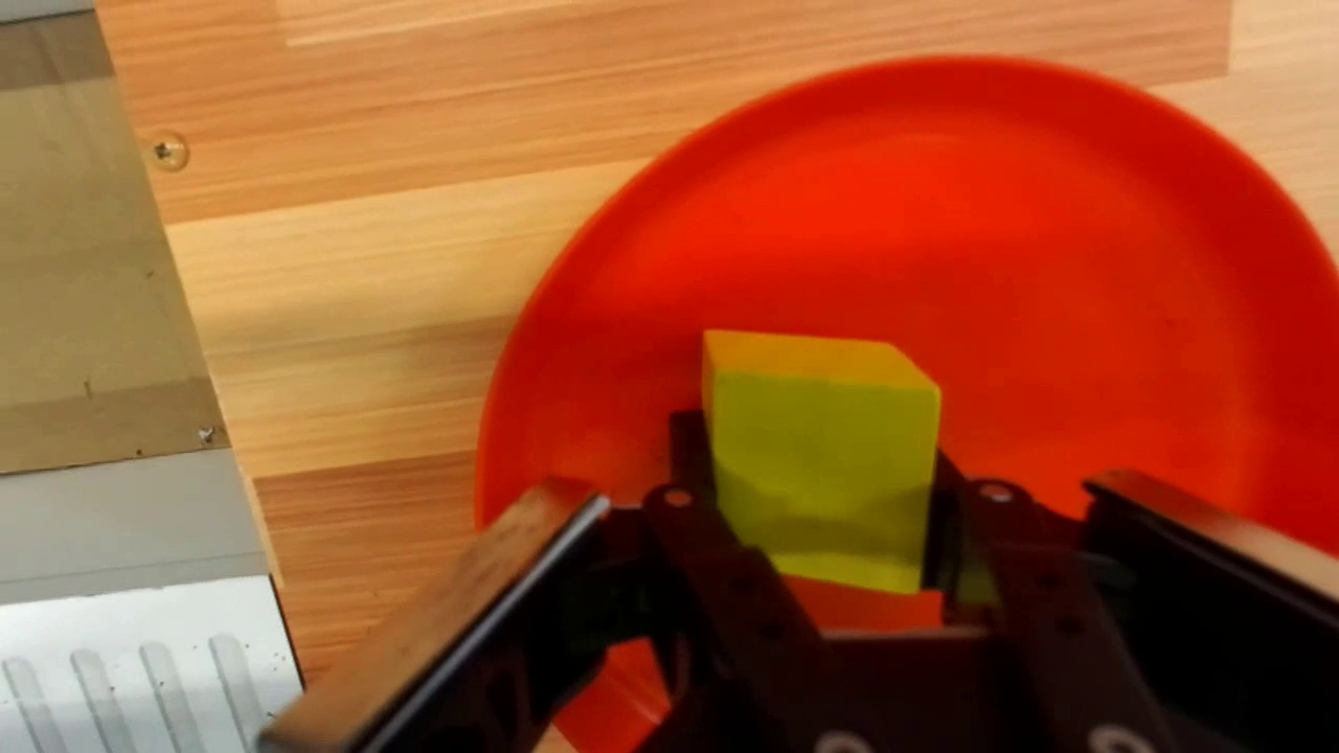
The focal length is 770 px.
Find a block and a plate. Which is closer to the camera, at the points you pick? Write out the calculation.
Block: pixel (824, 475), depth ≈ 14.1 cm
Plate: pixel (1004, 230), depth ≈ 17.8 cm
Compare the depths: 14.1 < 17.8
Answer: block
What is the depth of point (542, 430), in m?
0.189
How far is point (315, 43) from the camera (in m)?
0.169
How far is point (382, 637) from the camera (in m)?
0.093
